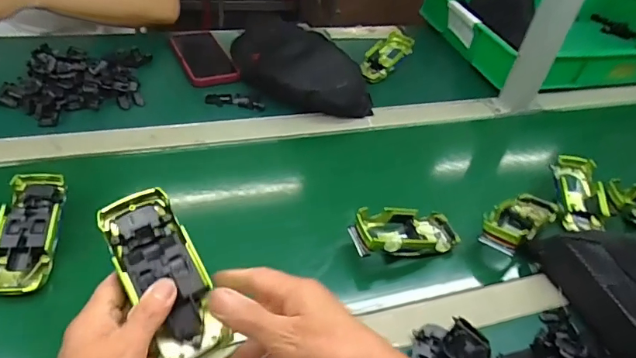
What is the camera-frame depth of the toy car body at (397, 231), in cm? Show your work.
Opposite edges: (348, 231), (454, 231)
Real span across the view: about 12.7 cm
Span in the image = 454 - 348 = 106 px
Focal length: about 450 px
Distance from the camera = focal length * real span / span in the image = 450 * 12.7 / 106 = 53.9 cm
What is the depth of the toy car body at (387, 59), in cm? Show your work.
Opposite edges: (364, 78), (408, 36)
Real span across the view: about 11.4 cm
Span in the image = sqrt((408 - 364)^2 + (78 - 36)^2) = 61 px
Distance from the camera = focal length * real span / span in the image = 450 * 11.4 / 61 = 84.1 cm
